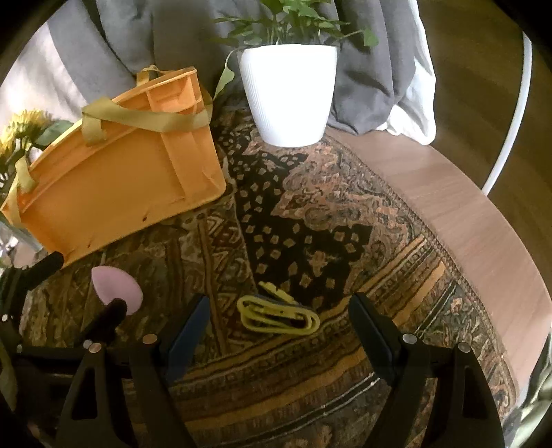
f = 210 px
- the white plant pot located at <290, 93> z-depth: 22.3cm
- the orange crate located at <117, 179> z-depth: 15.9cm
- the spot at <406, 291> z-depth: 15.0cm
- the spot at <173, 150> z-depth: 16.5cm
- the spot at <251, 292> z-depth: 16.2cm
- the spot at <188, 147> z-depth: 17.5cm
- nearer the camera, the spot at <205, 152> or the spot at <123, 308>: the spot at <123, 308>
